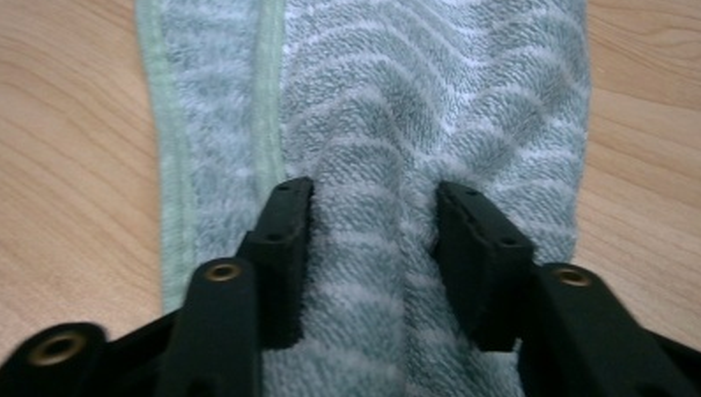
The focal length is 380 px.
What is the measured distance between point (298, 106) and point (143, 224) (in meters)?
0.058

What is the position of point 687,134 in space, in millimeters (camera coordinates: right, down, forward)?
(115, -22, 132)

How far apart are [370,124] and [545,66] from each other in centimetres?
5.4

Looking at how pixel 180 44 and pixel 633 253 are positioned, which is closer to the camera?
pixel 633 253

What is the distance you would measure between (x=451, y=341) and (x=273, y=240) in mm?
47

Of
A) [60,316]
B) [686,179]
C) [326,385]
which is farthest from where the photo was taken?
[686,179]

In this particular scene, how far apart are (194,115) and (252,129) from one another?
32 mm

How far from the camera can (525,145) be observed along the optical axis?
10.7 centimetres

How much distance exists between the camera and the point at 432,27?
0.125m

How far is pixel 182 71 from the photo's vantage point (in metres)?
0.134

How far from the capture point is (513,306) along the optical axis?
7.4cm

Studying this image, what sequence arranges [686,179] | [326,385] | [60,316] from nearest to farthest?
[326,385] → [60,316] → [686,179]

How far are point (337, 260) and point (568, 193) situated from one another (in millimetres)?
63

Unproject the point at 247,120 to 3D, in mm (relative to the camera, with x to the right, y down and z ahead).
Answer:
(-30, -23, 112)

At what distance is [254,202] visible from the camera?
9.9cm

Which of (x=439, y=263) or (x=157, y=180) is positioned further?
(x=157, y=180)

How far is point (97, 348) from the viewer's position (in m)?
0.053

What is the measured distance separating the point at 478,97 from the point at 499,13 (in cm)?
3.6

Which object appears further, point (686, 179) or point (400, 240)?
point (686, 179)

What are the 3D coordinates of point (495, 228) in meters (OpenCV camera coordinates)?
(0.029, 0.006, 0.077)

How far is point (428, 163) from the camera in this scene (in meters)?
0.103

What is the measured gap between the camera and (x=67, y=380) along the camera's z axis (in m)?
0.048

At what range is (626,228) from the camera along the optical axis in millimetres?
118
